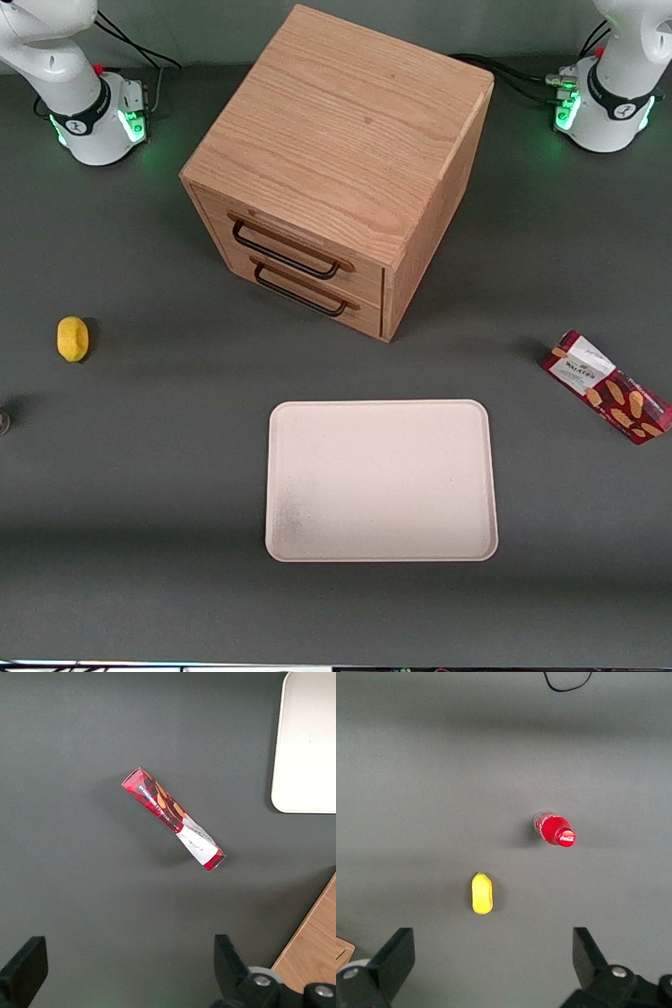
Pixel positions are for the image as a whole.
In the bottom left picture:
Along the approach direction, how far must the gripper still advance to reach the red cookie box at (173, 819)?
31.8 centimeters

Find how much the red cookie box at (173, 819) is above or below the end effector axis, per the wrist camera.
up by 4.4 centimeters

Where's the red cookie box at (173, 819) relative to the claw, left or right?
right

